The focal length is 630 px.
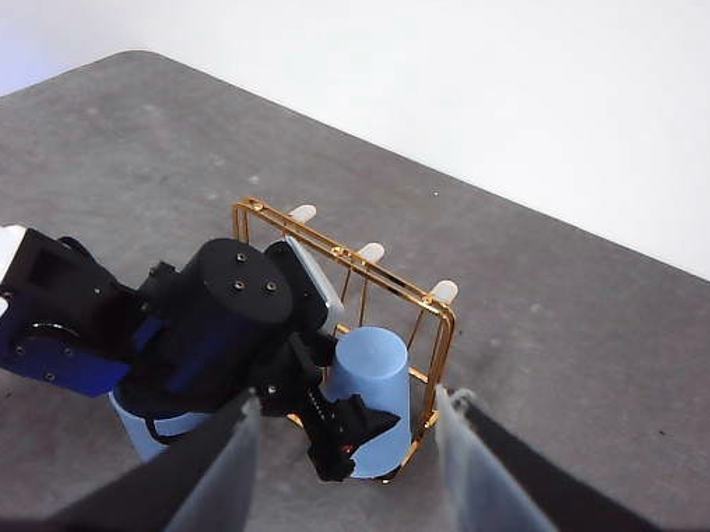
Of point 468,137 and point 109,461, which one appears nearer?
point 109,461

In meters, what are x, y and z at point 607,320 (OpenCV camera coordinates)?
(0.297, 0.064, 0.739)

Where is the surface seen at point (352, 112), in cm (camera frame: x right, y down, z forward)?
(-0.3, -23.8, 98.1)

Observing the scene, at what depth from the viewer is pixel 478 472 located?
0.105 metres

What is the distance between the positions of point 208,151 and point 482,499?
871 mm

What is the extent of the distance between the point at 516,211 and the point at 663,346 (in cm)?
27.1

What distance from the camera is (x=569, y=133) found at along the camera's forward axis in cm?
81.9

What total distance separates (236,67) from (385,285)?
0.683 metres

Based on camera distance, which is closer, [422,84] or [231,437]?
[231,437]

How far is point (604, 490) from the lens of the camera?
57.3 cm

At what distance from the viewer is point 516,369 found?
0.671m

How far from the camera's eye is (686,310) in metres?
0.766

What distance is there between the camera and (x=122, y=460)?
54.9 cm

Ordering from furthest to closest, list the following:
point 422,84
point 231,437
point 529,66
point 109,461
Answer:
point 422,84, point 529,66, point 109,461, point 231,437

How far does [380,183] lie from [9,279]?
0.645m

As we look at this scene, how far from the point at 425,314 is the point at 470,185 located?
11.30 inches

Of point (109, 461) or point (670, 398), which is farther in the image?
point (670, 398)

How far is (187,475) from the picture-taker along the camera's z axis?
0.090 metres

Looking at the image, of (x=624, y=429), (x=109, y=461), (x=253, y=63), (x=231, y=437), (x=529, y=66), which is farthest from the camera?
(x=253, y=63)

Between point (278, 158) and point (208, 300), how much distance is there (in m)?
0.632

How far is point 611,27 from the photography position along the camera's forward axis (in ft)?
2.378

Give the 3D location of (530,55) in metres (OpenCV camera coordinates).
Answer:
(0.218, -0.262, 0.792)

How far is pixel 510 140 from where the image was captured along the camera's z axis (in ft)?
2.843
